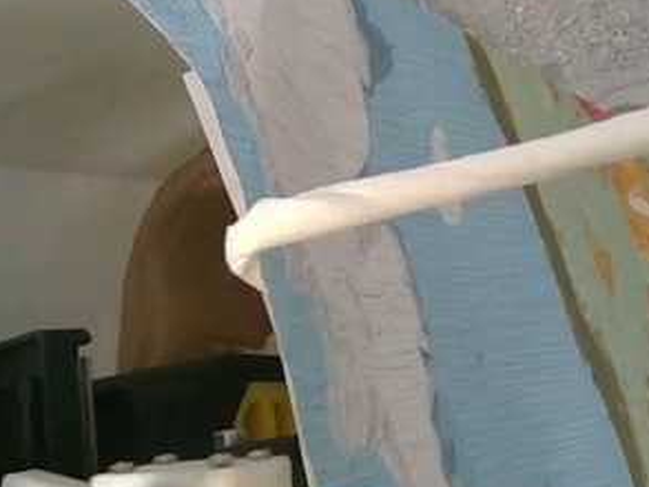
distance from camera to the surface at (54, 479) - 15 cm.
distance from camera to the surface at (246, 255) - 9 cm.
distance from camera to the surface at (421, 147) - 14 cm.
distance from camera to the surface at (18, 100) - 19 cm.
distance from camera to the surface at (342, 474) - 10 cm.
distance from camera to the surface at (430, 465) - 11 cm.
